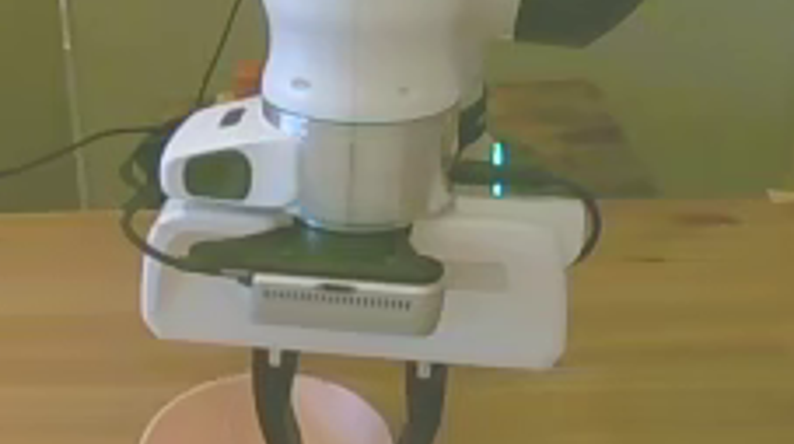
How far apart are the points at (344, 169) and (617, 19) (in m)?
0.158
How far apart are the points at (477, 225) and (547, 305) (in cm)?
4.9
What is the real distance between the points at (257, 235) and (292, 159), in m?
0.054
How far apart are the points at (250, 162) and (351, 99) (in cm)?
5.6
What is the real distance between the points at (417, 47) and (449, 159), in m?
0.059
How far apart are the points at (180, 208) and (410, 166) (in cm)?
10.7
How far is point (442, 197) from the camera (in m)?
0.607
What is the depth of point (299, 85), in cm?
57.7
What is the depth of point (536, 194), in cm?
61.1
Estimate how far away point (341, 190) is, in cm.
58.6
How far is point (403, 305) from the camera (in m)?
0.632
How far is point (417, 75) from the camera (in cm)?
57.0
